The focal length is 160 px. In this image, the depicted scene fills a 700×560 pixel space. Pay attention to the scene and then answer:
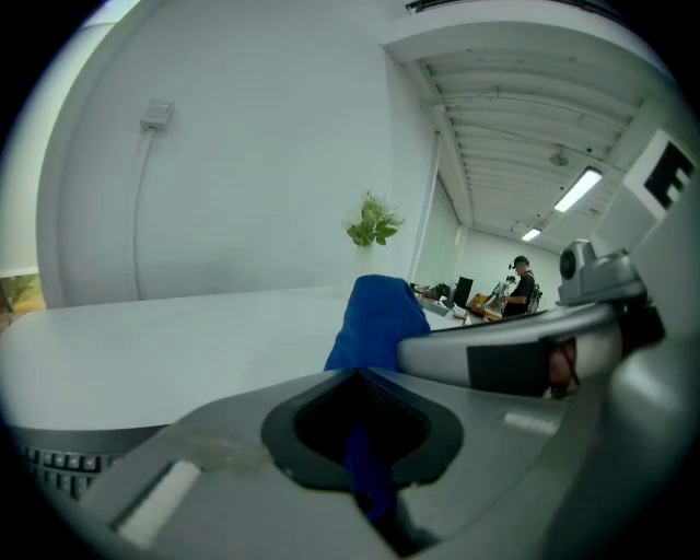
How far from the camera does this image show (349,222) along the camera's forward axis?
1.336 ft

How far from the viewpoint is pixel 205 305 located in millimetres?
302

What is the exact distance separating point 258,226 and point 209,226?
166 millimetres

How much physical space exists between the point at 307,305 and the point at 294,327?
0.392ft

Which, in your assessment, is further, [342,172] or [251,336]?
[342,172]

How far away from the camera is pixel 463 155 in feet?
5.634

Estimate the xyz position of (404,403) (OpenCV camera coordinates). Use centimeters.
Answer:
(2.1, 5.1, 6.0)

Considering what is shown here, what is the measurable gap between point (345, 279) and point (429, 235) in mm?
1940

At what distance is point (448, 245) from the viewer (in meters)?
3.469

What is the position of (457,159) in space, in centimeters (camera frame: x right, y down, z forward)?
(138.2, -167.5, 167.7)

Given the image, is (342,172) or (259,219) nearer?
(259,219)

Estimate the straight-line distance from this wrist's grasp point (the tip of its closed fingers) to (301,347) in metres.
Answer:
0.187

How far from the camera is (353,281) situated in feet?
1.631

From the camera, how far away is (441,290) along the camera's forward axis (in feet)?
12.240

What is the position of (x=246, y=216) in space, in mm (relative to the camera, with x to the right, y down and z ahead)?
(-367, -233, 482)

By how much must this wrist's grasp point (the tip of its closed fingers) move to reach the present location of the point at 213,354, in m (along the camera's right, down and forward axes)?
(-0.214, 0.051, 0.078)

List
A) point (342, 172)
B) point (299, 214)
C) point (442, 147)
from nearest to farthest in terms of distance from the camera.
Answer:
point (299, 214), point (342, 172), point (442, 147)

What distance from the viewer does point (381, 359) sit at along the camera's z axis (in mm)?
93

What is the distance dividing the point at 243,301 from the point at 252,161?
0.463 m

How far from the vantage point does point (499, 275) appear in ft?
11.506

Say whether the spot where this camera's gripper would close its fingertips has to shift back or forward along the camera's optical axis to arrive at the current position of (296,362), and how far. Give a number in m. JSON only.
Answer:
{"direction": "forward", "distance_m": 0.114}

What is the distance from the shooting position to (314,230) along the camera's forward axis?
703mm

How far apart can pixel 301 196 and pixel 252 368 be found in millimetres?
631

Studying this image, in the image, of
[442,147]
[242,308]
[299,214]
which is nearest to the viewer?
[242,308]

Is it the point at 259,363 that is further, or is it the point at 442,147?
the point at 442,147

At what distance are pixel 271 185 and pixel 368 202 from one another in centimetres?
38.4

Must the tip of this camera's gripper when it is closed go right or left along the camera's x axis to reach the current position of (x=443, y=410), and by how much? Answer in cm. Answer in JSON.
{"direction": "right", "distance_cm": 2.7}
